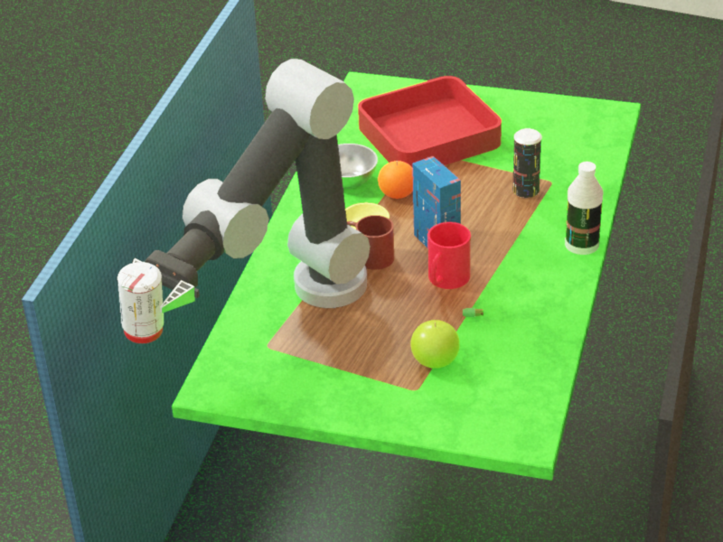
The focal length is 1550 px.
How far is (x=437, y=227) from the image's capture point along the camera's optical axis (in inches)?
111.27

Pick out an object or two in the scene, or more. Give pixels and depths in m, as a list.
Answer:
- bottle [584, 211]: 2.835 m
- can [527, 163]: 2.988 m

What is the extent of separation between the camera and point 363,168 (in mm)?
3126

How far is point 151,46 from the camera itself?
16.430ft

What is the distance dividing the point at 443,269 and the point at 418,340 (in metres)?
0.223

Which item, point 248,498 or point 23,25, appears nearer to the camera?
point 248,498

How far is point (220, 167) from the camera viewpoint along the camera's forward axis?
3354 mm

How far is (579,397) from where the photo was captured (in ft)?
11.916

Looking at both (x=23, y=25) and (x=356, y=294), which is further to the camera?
(x=23, y=25)

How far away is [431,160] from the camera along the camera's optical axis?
2.863m

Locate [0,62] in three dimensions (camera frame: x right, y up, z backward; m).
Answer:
(-1.159, 0.668, -4.960)

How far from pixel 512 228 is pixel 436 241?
198mm

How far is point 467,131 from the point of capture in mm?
3235

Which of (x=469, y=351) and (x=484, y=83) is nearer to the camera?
(x=469, y=351)

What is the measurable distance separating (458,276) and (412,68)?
6.981 feet

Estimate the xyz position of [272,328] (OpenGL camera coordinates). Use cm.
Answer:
(-15.9, -10.2, -275.9)

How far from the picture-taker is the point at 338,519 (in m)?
3.353

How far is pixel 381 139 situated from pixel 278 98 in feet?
2.038
